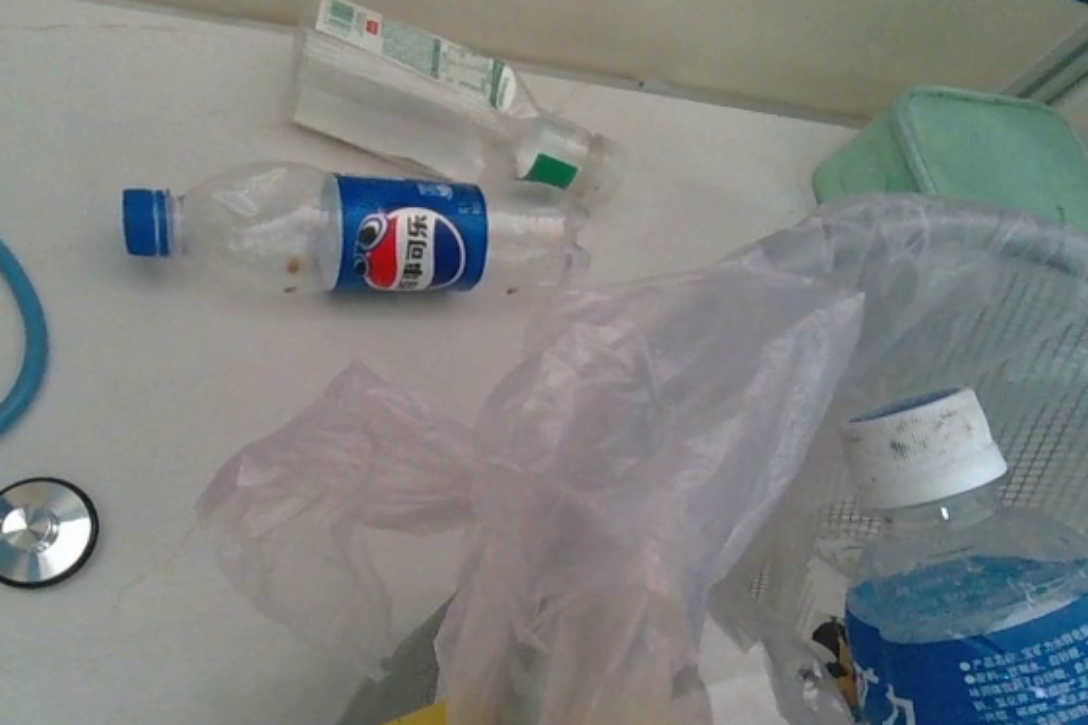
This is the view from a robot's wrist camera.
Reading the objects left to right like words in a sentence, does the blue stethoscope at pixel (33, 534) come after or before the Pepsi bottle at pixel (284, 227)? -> before
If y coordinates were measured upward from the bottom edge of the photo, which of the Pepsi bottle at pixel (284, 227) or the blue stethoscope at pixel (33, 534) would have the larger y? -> the Pepsi bottle
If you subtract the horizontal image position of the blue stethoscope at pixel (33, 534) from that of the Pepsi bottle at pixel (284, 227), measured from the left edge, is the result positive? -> yes
